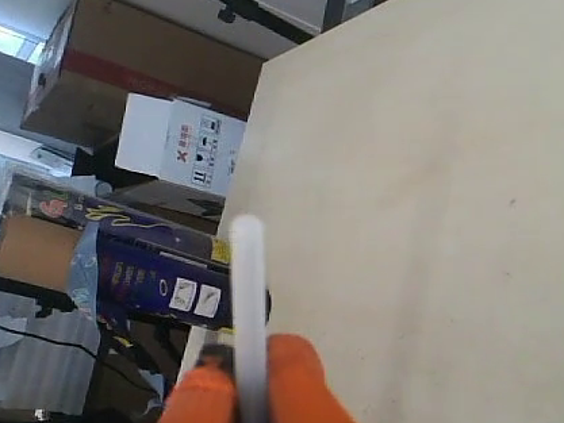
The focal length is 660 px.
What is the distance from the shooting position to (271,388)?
0.098 meters

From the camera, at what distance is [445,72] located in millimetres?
594

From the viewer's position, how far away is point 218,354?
0.110 metres

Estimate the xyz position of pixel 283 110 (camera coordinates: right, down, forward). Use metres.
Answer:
(0.002, -0.130, 0.850)

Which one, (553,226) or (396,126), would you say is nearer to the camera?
(553,226)

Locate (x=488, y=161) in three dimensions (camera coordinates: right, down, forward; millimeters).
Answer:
(155, -38, 512)

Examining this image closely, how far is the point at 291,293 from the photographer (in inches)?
27.14

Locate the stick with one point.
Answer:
(246, 288)

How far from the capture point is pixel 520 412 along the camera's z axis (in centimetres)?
41.5

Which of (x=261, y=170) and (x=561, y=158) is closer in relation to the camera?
(x=561, y=158)

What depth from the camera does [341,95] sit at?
2.419 ft

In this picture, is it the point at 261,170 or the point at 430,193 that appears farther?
the point at 261,170

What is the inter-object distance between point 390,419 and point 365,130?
11.41 inches

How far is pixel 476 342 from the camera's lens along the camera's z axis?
46.1 cm

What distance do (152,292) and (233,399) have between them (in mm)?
587

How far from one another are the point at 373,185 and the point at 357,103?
117 mm

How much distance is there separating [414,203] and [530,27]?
0.531 ft

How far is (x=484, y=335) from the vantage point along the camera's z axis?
0.457 metres
